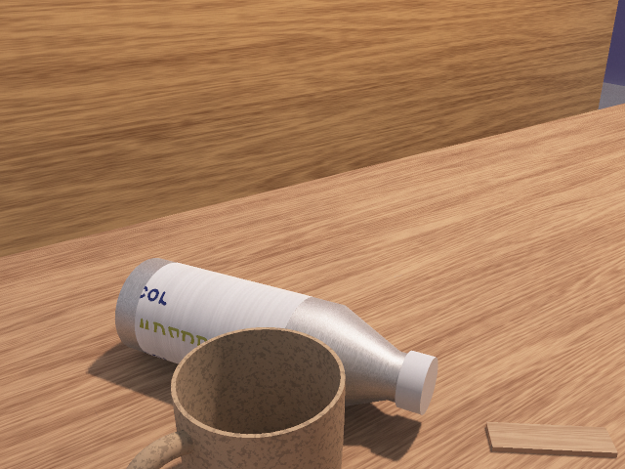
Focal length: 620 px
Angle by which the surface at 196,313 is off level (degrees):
46°
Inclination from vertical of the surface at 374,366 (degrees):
39°
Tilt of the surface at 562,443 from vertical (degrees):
90°
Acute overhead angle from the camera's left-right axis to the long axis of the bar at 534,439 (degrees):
4°
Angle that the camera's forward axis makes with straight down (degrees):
65°
